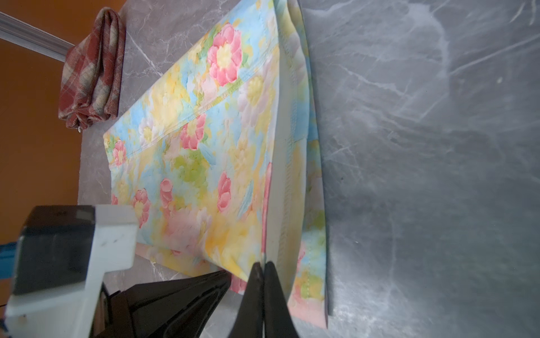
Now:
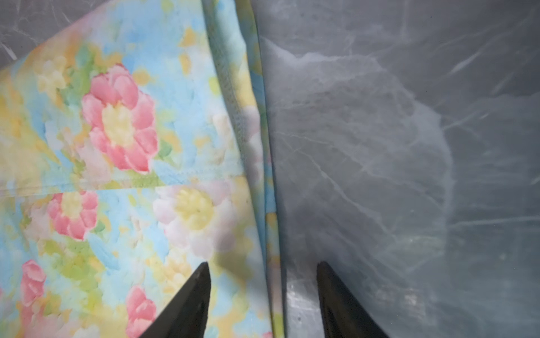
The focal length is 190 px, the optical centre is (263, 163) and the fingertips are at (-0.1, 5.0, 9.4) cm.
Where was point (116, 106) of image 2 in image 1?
[223, 45]
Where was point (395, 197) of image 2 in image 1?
[403, 69]
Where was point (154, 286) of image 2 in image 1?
[230, 167]
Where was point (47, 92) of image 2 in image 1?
[192, 58]
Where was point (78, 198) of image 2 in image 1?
[195, 122]
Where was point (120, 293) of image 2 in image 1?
[215, 180]
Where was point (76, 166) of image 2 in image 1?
[198, 99]
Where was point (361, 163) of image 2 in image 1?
[376, 56]
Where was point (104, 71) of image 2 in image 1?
[219, 31]
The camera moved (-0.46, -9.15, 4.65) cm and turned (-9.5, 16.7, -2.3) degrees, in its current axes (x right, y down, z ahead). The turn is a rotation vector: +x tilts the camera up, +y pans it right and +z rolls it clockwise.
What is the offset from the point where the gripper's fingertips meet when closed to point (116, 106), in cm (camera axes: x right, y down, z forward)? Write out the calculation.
Match in image 1: (223, 45)
Lens distortion: small, but non-square pixels can throw off triangulation
Depth by eye ≈ 9.5 cm
Right of the camera ≈ -7.4 cm
Down from the camera ≈ -2.7 cm
From the fingertips = (right, down, depth) − fingertips = (-7.4, -2.7, 9.5) − (-0.1, 5.0, 9.4) = (-7.3, -7.7, 0.1) cm
Is that point where the fingertips would close? no
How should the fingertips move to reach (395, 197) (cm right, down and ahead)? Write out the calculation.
Match in image 1: (403, 69)
Lens distortion: small
With the camera's turn undone = (403, 69) rotated by (9.5, -16.7, 2.3) degrees = (343, 50)
Disparity in y = 50 − 197 = -147 px
Pixels from centre = 50 − 163 = -113 px
Depth = (focal length × move down − pixels from centre × move ahead) / disparity = (190 × (-9.15) − (-113) × 4.65) / (-147) = (-1738.5 − (-525.45)) / (-147) = -1213.05 / (-147) = 8.3 cm
Right of the camera = (x − centre x) × depth / focal length = (395 − 263) × 8.3 / 190 = 5.8 cm
Down from the camera = (y − centre y) × depth / focal length = (197 − 163) × 8.3 / 190 = 1.5 cm
From the fingertips = (right, down, depth) − fingertips = (5.8, 1.5, 8.3) − (-0.1, 5.0, 9.4) = (5.9, -3.5, -1.1) cm
Is that point where the fingertips would close? no
